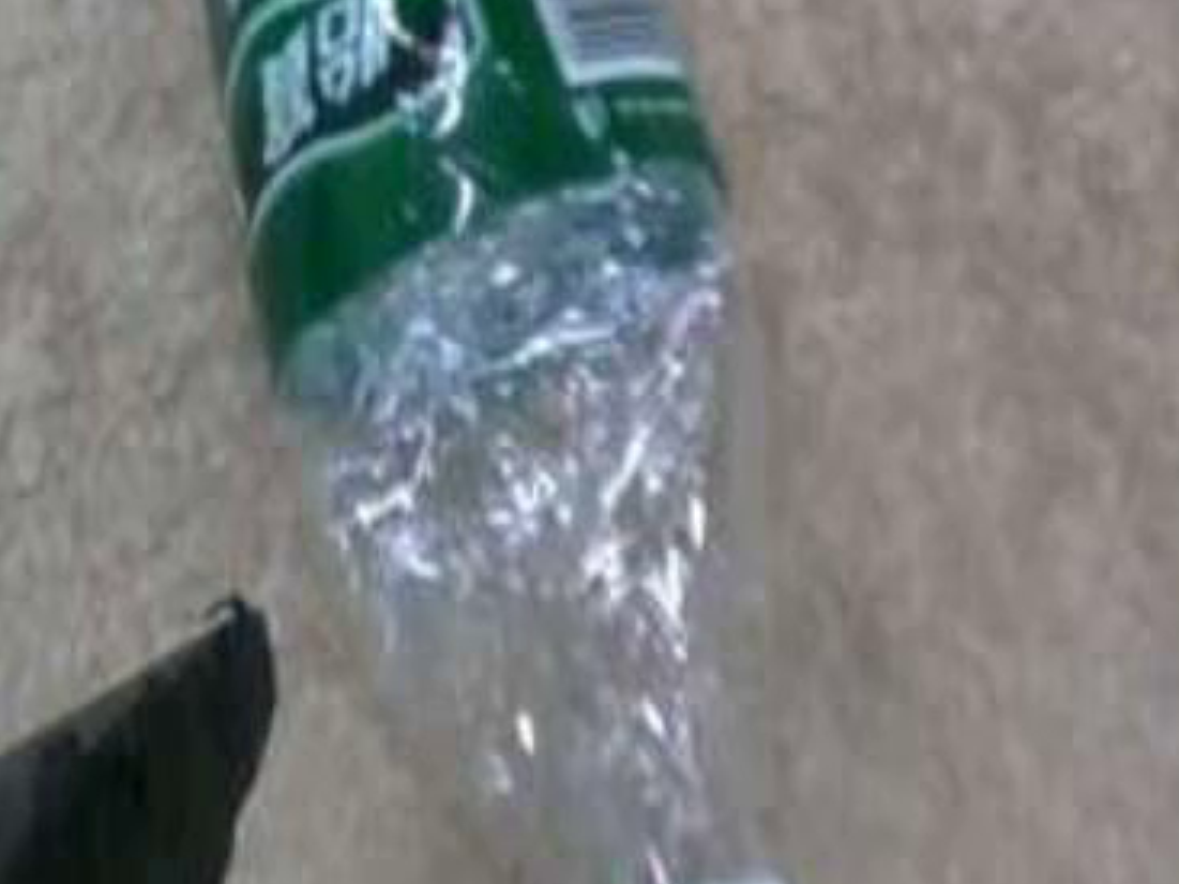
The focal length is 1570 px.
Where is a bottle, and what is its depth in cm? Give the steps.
Position in the image: (470, 152)
Endpoints: (274, 367), (730, 285)
Size in pixels = sqrt((730 - 274)^2 + (367 - 285)^2) = 463 px
Actual size: about 6.1 cm
Depth = focal length * actual size / size in pixels = 1570 * 6.1 / 463 = 20.7 cm
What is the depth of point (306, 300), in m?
0.203
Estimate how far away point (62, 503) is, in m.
0.206
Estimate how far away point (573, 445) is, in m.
0.206
